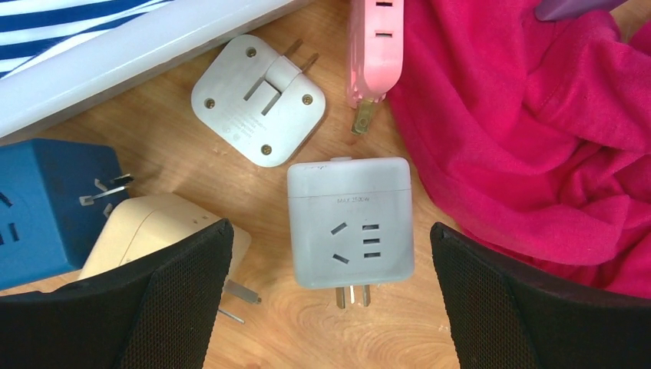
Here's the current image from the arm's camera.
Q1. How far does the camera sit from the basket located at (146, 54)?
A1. 9.4 cm

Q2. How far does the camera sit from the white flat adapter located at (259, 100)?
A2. 18.3 cm

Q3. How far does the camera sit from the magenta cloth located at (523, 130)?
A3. 18.7 cm

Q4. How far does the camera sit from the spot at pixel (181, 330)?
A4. 10.3 cm

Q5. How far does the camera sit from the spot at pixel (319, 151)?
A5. 20.2 cm

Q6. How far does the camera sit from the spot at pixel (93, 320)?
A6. 6.6 cm

